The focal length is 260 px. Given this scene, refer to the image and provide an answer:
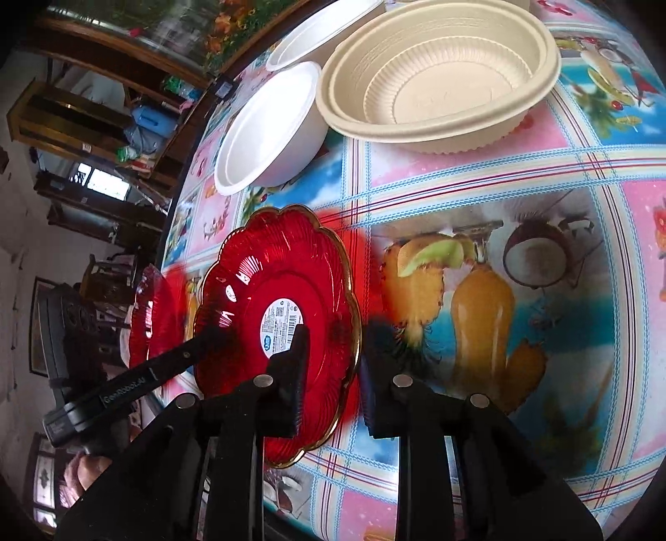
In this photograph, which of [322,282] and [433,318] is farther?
[322,282]

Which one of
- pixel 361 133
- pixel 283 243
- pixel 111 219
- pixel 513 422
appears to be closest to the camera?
pixel 513 422

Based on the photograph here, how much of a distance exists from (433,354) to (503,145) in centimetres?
11.2

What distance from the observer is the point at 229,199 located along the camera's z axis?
27.6 centimetres

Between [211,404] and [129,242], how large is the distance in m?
4.629

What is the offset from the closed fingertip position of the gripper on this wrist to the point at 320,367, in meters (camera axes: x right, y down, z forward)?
(-0.006, 0.016, 0.005)

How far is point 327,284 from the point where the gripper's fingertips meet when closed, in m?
0.032

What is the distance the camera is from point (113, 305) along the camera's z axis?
101.3 cm

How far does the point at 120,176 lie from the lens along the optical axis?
5.323ft

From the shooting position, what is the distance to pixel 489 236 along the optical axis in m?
0.098

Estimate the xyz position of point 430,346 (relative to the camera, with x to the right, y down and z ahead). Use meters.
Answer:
(0.044, 0.033, 0.104)

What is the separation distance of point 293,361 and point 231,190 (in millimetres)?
137

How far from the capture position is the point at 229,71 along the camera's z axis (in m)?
0.989

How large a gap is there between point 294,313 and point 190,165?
502 mm

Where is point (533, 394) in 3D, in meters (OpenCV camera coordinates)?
(0.081, 0.049, 0.069)

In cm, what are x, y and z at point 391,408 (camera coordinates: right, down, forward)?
(1.9, 4.3, 7.0)

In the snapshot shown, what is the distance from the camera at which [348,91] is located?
0.450 ft

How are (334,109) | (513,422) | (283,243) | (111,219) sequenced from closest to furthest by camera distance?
(513,422) → (334,109) → (283,243) → (111,219)

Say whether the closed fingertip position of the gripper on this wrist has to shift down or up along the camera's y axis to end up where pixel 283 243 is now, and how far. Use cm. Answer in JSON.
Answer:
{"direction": "up", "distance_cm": 5.5}

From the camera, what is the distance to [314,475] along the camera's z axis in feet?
0.380

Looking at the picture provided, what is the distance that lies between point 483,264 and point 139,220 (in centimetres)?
408.4

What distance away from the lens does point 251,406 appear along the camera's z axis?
0.217 ft

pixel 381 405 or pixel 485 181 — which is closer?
pixel 381 405

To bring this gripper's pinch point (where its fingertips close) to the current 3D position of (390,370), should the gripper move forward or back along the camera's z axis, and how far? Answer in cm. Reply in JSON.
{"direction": "back", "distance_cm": 4.4}

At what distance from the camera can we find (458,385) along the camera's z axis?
9.1cm

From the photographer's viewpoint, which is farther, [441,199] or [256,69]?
[256,69]

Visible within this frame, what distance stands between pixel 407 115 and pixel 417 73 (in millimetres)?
48
